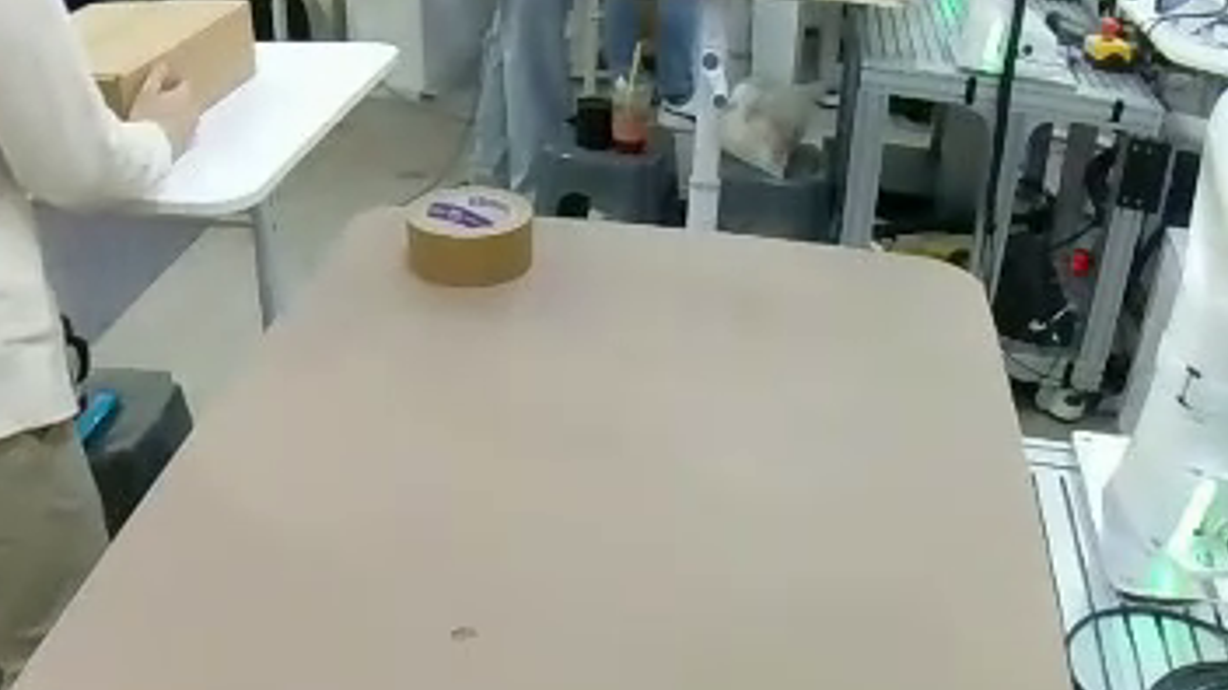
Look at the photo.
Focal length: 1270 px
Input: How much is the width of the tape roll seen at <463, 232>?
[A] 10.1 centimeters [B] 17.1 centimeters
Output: [A]
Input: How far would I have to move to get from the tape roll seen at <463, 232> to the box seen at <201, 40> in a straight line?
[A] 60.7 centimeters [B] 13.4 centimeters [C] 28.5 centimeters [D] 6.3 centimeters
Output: [A]
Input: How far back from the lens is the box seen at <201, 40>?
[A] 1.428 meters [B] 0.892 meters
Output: [A]
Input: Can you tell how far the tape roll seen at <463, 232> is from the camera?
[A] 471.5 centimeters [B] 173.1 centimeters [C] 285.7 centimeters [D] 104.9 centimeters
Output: [D]
